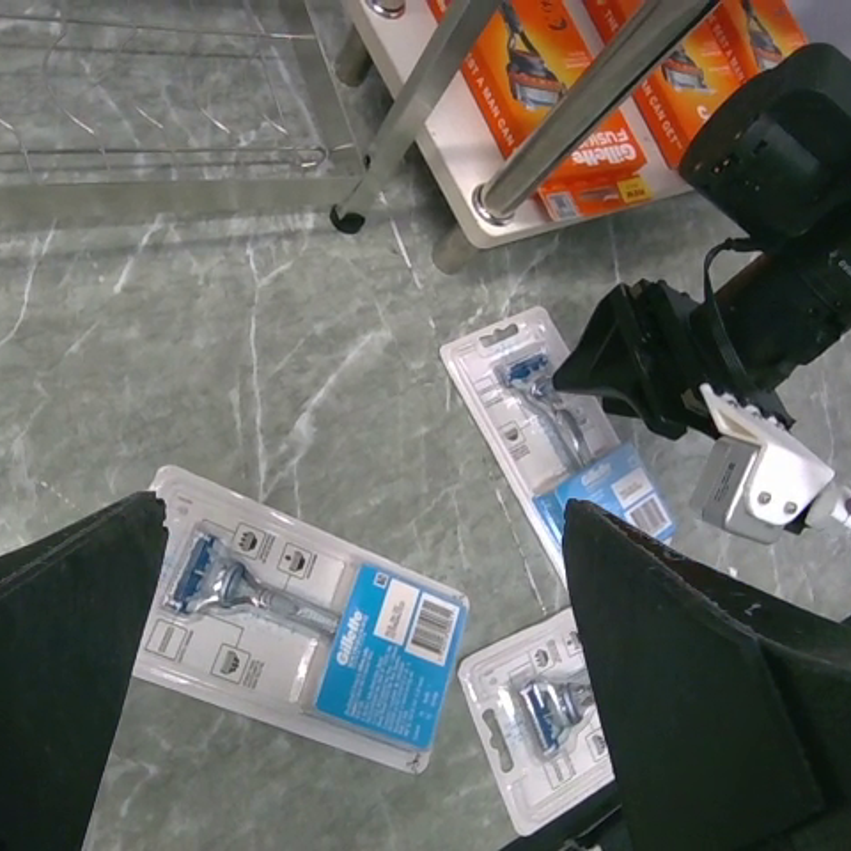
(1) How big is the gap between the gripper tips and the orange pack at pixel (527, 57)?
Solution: 16.6 inches.
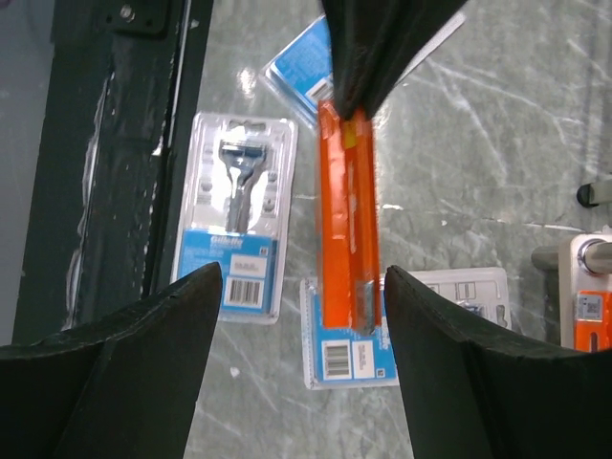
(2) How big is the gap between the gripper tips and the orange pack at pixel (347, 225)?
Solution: 1.1 inches.
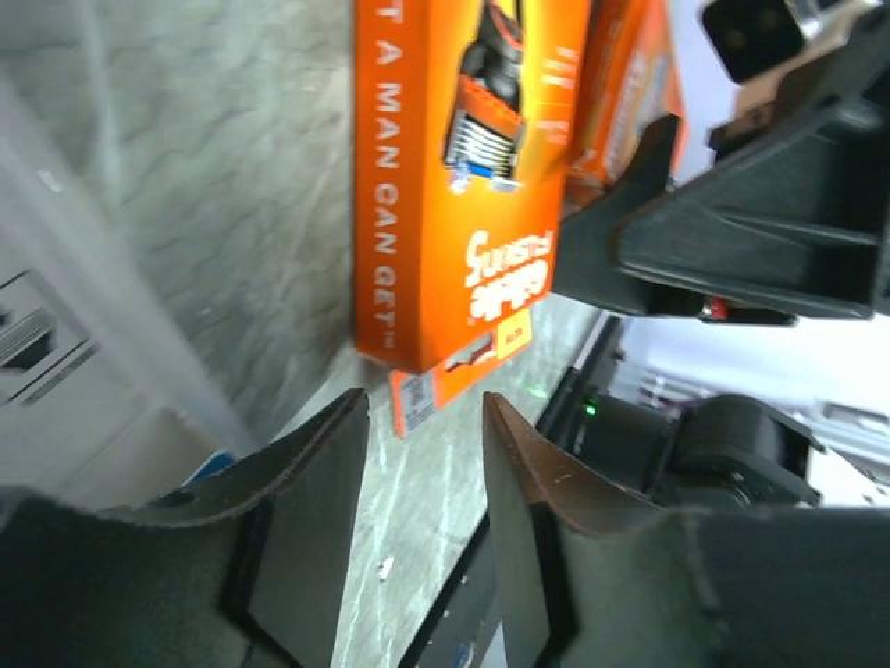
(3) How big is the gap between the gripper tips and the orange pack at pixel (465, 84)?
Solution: 3.3 inches.
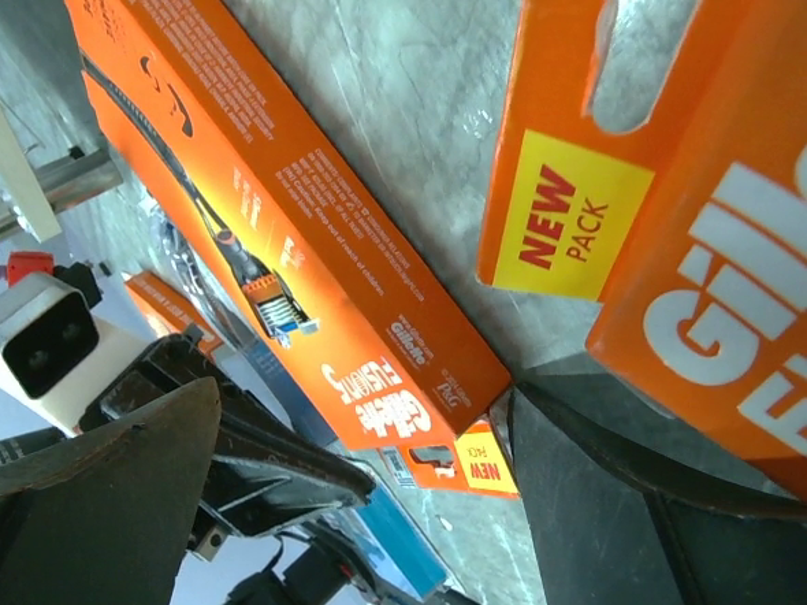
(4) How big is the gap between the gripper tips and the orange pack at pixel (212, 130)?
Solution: 3.1 inches.
